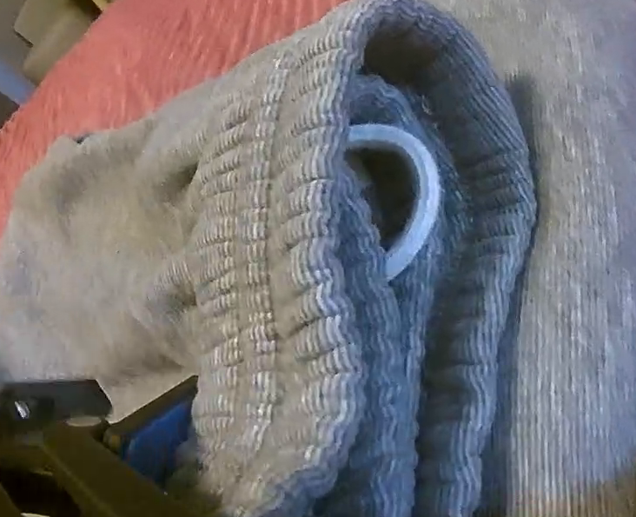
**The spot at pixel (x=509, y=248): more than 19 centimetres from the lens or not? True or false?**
false

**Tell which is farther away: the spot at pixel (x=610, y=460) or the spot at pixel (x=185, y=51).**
the spot at pixel (x=185, y=51)

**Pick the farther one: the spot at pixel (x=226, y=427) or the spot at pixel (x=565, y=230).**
the spot at pixel (x=565, y=230)

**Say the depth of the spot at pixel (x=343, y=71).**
11.2 centimetres

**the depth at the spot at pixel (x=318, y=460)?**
9.4 centimetres

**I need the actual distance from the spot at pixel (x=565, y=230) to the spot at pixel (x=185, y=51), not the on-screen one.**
37.0 centimetres

